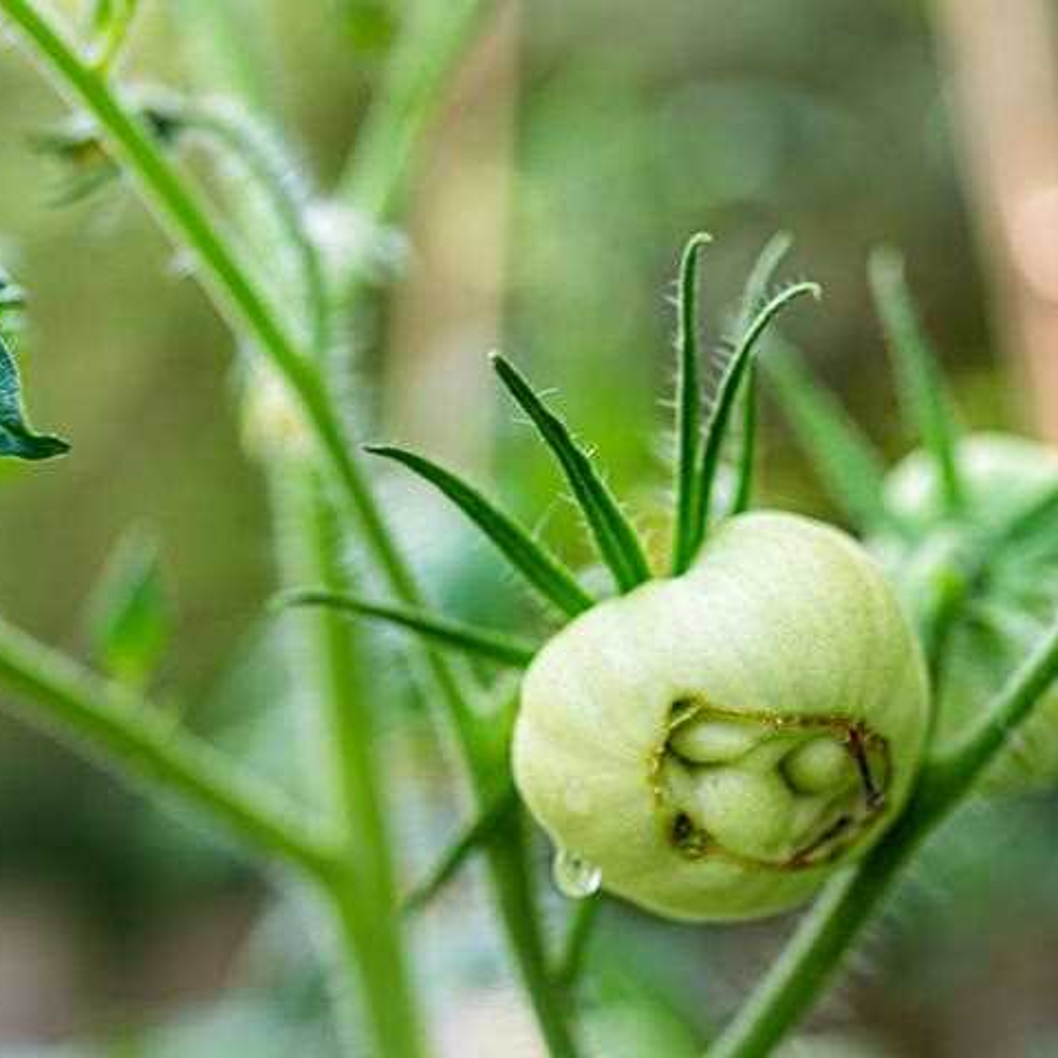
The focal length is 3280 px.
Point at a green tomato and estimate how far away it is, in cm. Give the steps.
Location: (728, 724)
Opposite edges: (560, 851), (895, 600)
Span in the image = sqrt((895 - 560)^2 + (851 - 600)^2) = 419 px
True span: about 4.0 cm
Depth = focal length * true span / span in the image = 3280 * 4.0 / 419 = 31.3 cm
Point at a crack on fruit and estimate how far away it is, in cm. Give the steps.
Location: (838, 805)
Opposite edges: (651, 781), (889, 790)
Span in the image = sqrt((889 - 651)^2 + (790 - 781)^2) = 238 px
True span: about 2.3 cm
Depth = focal length * true span / span in the image = 3280 * 2.3 / 238 = 31.7 cm
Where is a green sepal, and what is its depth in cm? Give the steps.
Location: (583, 483)
Opposite edges: (497, 353), (642, 583)
Span in the image = sqrt((642 - 497)^2 + (583 - 353)^2) = 272 px
True span: about 2.6 cm
Depth = focal length * true span / span in the image = 3280 * 2.6 / 272 = 31.4 cm
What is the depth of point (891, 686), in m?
0.317
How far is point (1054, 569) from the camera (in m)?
0.375
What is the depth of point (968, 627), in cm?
37.1
